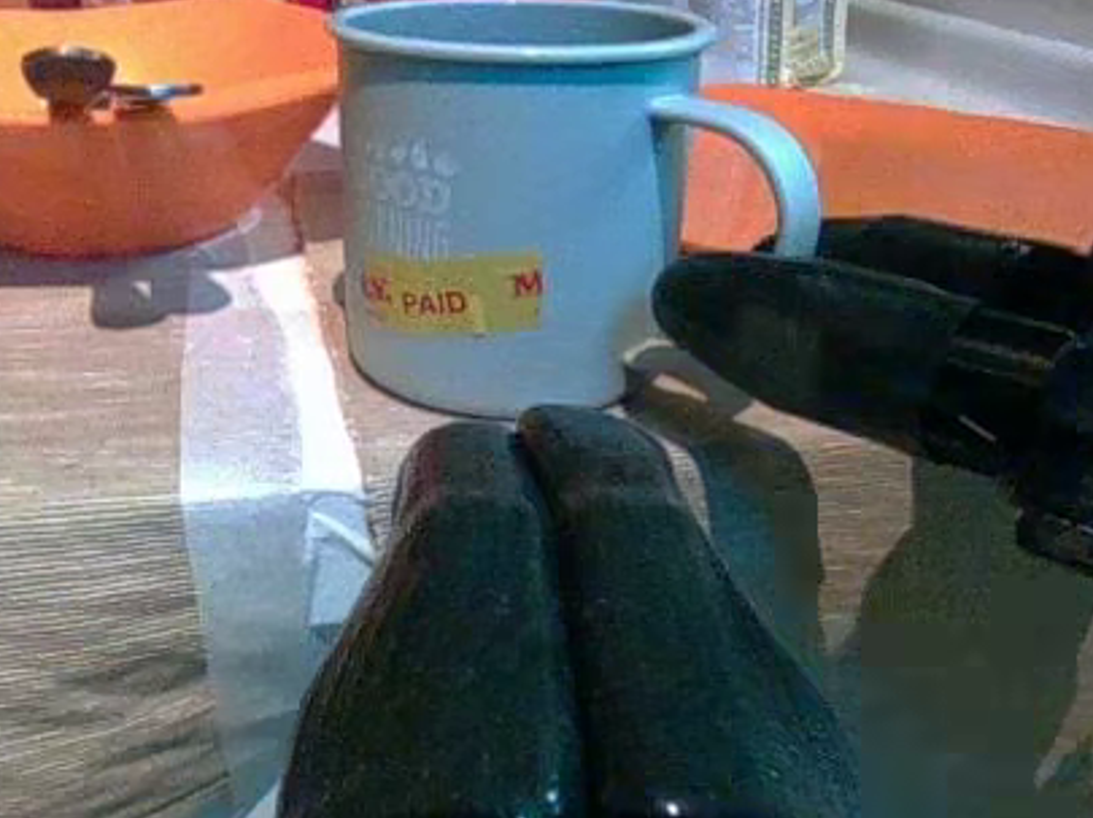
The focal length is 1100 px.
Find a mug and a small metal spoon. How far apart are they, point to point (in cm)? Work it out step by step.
Mug: pixel (511, 122), depth ≈ 20.9 cm
Small metal spoon: pixel (71, 79), depth ≈ 26.6 cm
Difference in the image plane ≈ 10.6 cm
Depth difference = 26.6 - 20.9 = 5.7 cm
Distance = √(difference in the image plane² + depth difference²) = √(10.6² + 5.7²) = 12.0 cm
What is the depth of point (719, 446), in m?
0.236
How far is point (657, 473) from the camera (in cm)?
8.4
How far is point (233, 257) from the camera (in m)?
0.318
